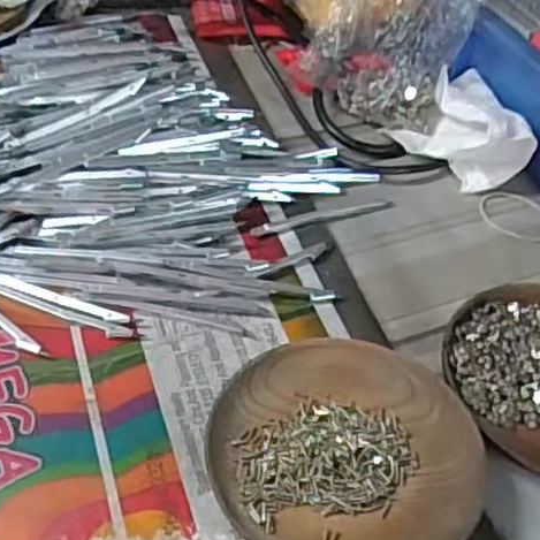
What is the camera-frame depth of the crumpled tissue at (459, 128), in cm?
48.9
